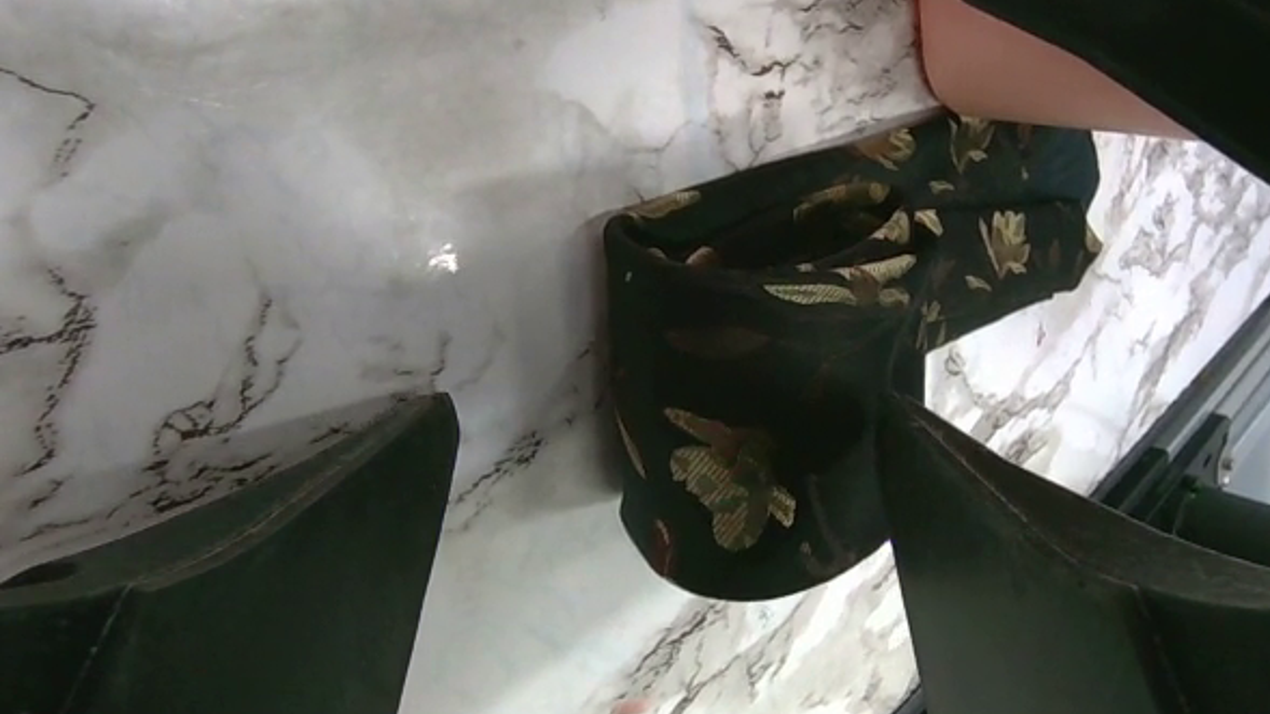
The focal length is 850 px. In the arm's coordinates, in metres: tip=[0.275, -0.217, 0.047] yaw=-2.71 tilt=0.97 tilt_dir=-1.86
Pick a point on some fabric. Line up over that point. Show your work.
Fabric: at (783, 292)
Spot straight below the gripper: (659, 414)
Offset right in the picture: about 0.011 m
Offset up in the picture: about 0.024 m
Picture right, in the arm's axes = (cos(yaw), sin(yaw)) = (cos(-2.71), sin(-2.71)) = (-0.908, -0.418)
Picture up, in the arm's axes = (-sin(yaw), cos(yaw)) = (0.418, -0.908)
Move = offset right * picture right + offset up * picture up = 0.011 * (-0.908, -0.418) + 0.024 * (0.418, -0.908) = (0.000, -0.026) m
Target = tip + move = (0.275, -0.217) + (0.000, -0.026) = (0.275, -0.243) m
Length of the move = sqrt(0.000^2 + (-0.026)^2) = 0.026 m
Lined up to begin with (within 0.02 m)? 0.026 >= 0.02, so no
